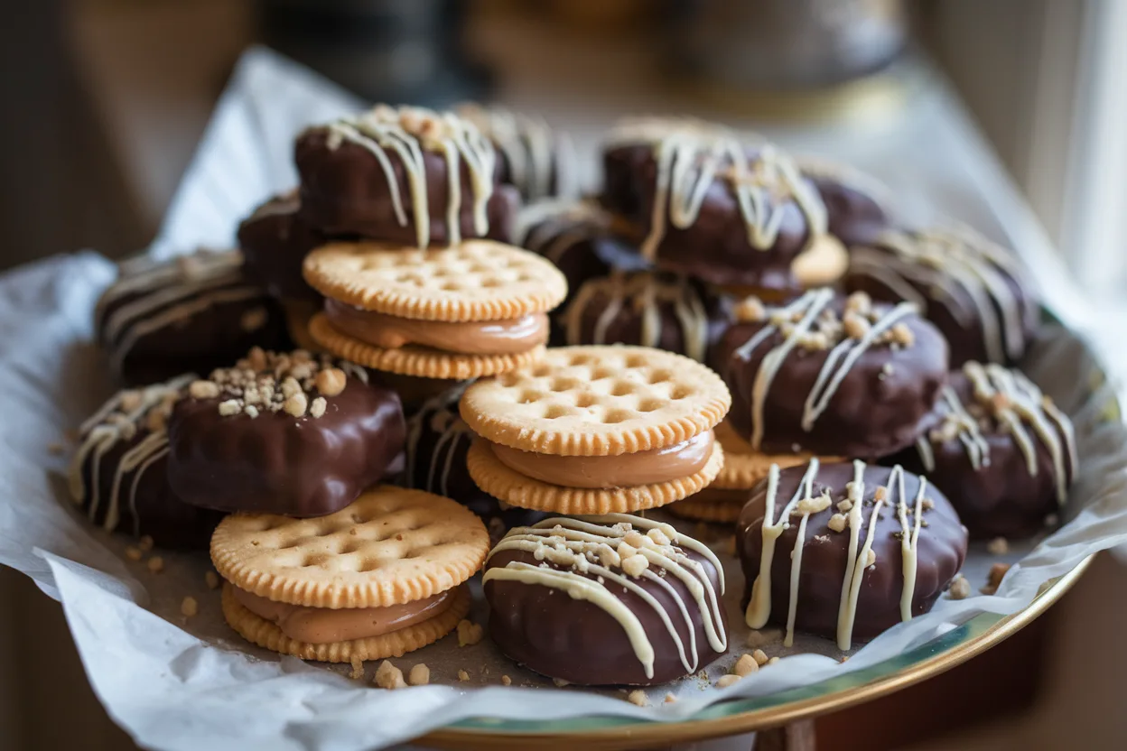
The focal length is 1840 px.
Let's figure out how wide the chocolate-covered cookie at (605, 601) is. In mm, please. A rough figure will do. 41mm
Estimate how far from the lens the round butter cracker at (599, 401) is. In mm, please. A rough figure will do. 335mm
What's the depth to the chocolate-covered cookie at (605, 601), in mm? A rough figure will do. 305mm
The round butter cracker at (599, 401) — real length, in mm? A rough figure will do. 49mm
